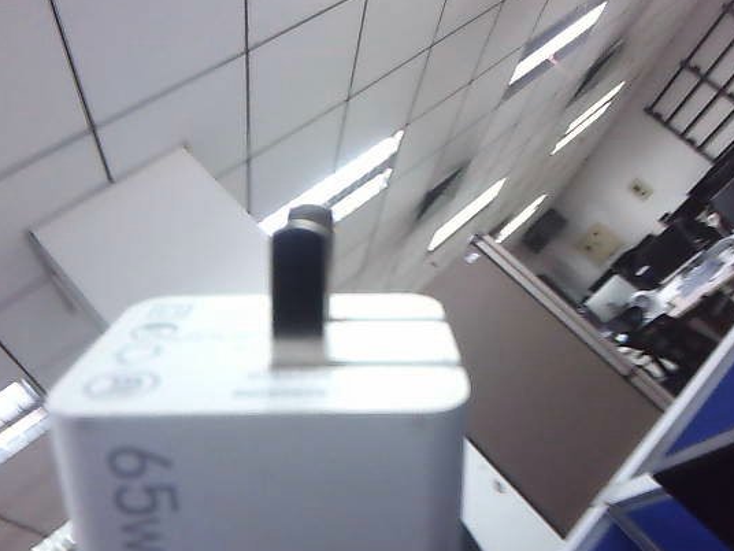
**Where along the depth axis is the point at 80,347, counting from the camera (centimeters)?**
About 290.7 cm.

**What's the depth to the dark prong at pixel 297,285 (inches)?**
About 3.0 in.

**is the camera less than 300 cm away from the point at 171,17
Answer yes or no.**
Yes.

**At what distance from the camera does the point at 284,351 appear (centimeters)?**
About 7.8 cm.

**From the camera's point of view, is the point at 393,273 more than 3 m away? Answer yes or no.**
Yes.

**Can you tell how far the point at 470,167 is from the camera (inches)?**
About 203.6 in.

